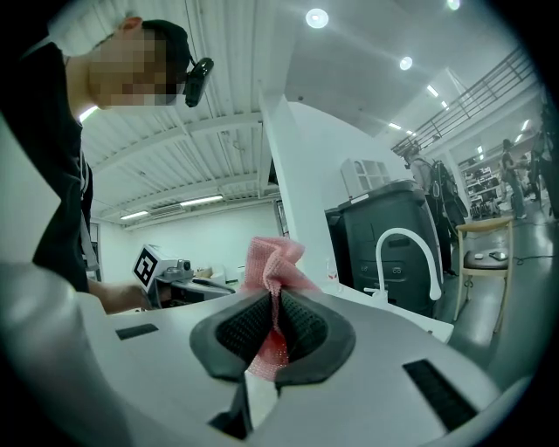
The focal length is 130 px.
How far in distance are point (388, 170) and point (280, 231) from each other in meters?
3.132

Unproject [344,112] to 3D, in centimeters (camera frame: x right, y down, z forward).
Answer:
(183.3, -300.4, 279.2)

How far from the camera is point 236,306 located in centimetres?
7.3

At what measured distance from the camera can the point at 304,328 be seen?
2.80 inches

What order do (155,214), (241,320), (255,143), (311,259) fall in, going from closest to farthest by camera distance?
(241,320) < (311,259) < (255,143) < (155,214)

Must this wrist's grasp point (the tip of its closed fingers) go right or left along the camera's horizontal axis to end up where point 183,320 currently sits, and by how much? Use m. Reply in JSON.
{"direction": "left", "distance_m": 0.042}

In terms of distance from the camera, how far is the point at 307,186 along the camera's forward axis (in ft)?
3.091

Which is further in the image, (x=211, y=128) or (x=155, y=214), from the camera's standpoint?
(x=155, y=214)

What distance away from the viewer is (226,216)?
12.321ft

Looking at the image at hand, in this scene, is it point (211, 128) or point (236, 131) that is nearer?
point (211, 128)

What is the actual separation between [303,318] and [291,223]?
0.893 m

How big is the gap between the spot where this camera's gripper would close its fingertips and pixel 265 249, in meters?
0.029

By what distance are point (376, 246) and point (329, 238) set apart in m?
0.313

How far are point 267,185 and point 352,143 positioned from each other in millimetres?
2240

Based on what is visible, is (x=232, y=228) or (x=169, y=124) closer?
(x=169, y=124)

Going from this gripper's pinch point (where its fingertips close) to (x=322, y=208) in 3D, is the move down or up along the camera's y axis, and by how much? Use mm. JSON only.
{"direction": "up", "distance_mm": 146}

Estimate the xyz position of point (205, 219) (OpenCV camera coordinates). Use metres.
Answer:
(-2.129, -0.038, 3.593)

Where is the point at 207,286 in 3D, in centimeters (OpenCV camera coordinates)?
(-11.8, 11.1, 19.2)

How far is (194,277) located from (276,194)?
12.752ft

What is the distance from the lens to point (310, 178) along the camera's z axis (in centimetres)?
95.7

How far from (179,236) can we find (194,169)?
2.172 metres

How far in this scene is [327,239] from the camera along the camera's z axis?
0.894 metres

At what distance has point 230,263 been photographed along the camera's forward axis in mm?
3510

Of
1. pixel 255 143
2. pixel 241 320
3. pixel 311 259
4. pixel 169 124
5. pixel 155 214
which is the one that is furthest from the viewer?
pixel 155 214

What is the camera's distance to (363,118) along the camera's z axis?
2.949 meters

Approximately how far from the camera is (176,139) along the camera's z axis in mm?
1339

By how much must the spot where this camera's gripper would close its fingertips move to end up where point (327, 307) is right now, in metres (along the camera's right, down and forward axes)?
(0.036, -0.001, -0.038)
